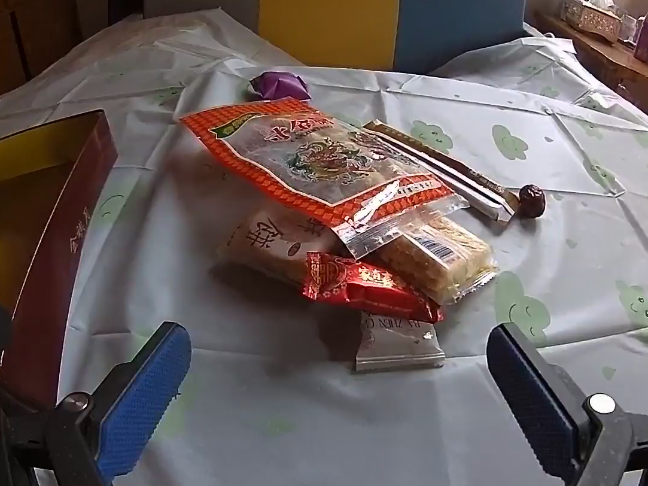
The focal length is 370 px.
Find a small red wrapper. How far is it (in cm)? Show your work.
Position in the image: (369, 288)
Endpoints: (305, 274), (434, 302)
Span in the image = √((434 - 305)² + (302 - 274)²) = 132 px
Actual span ≈ 7.5 cm
Depth = focal length · actual span / span in the image = 370 · 7.5 / 132 = 21.0 cm
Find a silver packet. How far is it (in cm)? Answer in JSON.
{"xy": [398, 343], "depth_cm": 19.8}
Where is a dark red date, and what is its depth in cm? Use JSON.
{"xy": [531, 198], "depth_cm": 29.3}
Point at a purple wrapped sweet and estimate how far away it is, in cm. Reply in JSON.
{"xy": [279, 85], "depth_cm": 38.6}
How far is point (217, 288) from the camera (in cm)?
22.5
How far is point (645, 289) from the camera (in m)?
0.24
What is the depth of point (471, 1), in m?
0.84
